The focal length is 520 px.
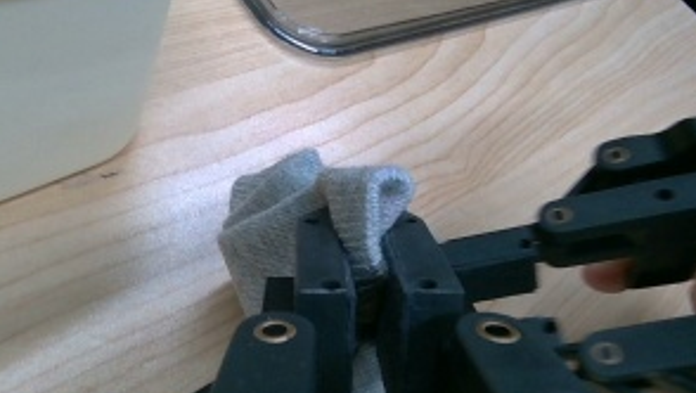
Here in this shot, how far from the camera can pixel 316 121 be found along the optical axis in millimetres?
199

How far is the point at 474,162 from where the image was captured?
0.226m

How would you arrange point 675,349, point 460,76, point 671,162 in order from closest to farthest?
point 675,349, point 671,162, point 460,76

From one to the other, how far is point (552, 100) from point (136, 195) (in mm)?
218

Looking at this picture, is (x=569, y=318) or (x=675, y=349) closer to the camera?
(x=675, y=349)

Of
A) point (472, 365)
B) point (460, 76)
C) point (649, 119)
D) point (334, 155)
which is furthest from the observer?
point (649, 119)

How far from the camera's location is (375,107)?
21.8 centimetres

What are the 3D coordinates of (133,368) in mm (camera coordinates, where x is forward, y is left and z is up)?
(127, 56, -45)

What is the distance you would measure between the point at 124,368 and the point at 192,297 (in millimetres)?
27

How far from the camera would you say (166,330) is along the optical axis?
0.446ft

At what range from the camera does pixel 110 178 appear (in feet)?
0.497

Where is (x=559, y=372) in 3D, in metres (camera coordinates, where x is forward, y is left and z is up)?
(0.062, -0.025, -0.021)

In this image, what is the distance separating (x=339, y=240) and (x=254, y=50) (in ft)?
0.442

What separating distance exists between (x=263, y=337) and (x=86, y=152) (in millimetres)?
99

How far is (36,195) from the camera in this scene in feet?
0.457

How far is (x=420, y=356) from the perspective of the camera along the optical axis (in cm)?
7.8

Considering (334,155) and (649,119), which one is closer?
(334,155)

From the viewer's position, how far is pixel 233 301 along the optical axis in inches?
5.84

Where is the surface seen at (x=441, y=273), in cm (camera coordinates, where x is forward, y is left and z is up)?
(8.1, -1.4, -1.2)

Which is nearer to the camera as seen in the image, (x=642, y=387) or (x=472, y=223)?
(x=642, y=387)

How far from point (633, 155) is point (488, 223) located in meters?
0.080

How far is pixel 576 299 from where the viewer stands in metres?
0.210

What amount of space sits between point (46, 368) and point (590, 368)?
121 mm
